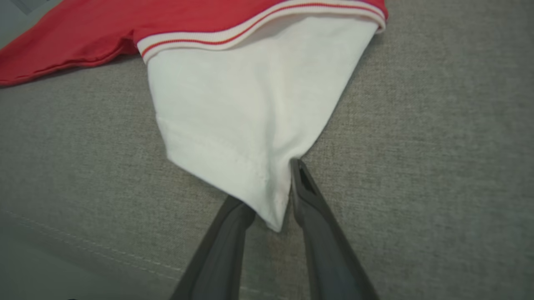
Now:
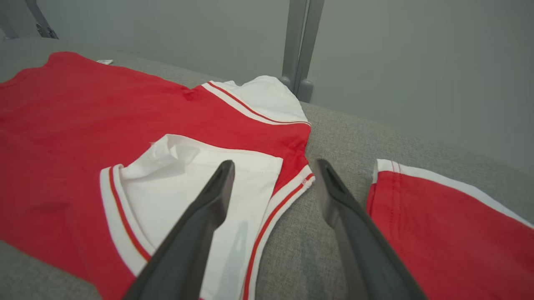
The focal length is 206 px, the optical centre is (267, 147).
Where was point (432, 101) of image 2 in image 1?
out of view
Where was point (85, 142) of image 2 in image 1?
out of view
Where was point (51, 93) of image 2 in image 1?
out of view
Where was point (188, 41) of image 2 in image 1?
out of view
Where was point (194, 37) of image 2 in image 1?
out of view
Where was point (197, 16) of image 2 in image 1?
out of view
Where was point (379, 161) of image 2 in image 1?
out of view
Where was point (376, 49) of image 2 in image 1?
out of view
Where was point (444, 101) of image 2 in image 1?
out of view
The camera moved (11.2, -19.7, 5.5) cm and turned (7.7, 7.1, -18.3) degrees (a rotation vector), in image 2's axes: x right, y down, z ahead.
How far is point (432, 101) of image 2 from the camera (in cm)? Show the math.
In image 1: out of view, so can't triangulate
Depth ~ 43.0 cm
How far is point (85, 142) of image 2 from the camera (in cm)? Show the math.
In image 1: out of view, so can't triangulate
Depth ~ 19.0 cm
